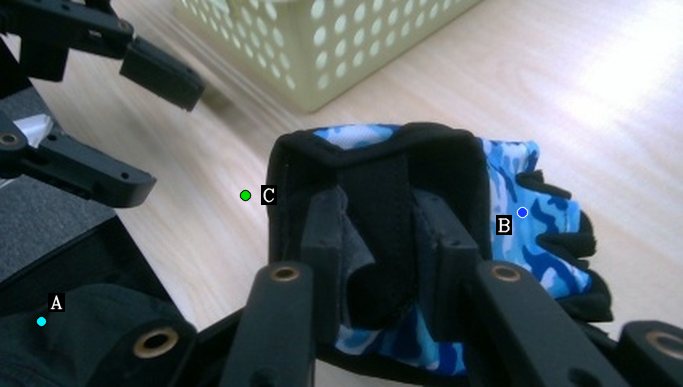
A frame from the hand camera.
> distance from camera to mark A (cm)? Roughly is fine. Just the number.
27
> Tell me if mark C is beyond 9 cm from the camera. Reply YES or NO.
YES
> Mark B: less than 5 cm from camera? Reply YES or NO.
NO
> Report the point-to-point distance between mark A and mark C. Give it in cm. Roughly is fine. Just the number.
21
